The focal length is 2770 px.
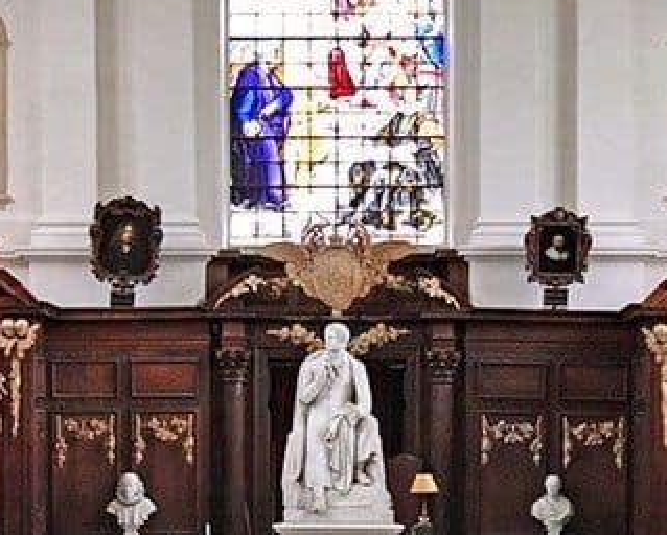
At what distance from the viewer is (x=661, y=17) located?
1006 inches

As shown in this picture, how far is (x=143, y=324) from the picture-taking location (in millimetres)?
24161

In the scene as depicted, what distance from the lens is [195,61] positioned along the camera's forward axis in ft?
84.0

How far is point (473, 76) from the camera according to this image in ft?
84.3

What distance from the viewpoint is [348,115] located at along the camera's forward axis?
86.8ft

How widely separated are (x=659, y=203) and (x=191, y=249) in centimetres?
432

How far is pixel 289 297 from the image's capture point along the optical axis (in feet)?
78.8

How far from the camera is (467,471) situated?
24.0m

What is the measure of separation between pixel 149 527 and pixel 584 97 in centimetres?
561

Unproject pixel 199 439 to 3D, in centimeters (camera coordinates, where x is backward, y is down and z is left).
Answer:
(-2400, 149, 116)

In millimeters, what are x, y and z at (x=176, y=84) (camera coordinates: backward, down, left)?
(-25440, -1681, 1441)

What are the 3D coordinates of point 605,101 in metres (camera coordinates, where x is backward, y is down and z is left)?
(-25.29, -1.52, -2.49)

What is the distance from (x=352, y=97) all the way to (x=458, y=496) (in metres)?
4.54

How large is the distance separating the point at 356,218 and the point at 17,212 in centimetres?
322

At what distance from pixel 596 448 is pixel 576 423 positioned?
0.28 metres

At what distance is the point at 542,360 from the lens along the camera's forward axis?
2413cm

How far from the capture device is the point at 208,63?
2570 cm

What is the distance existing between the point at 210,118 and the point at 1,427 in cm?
471
